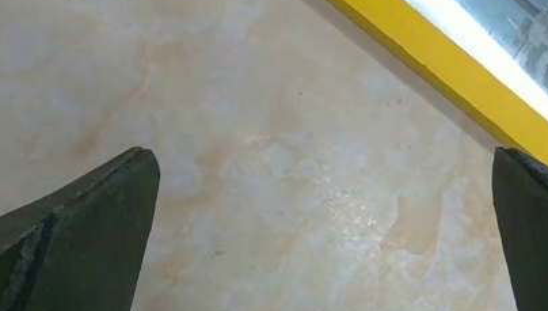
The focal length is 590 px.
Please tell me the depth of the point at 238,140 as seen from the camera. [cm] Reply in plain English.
The point at 238,140 is at a depth of 29.5 cm.

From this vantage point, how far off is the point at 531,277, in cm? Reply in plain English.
The point at 531,277 sits 12.2 cm from the camera.

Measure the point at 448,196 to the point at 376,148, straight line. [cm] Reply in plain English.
The estimated distance from the point at 376,148 to the point at 448,196 is 4.7 cm.

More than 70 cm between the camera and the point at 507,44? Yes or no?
No.

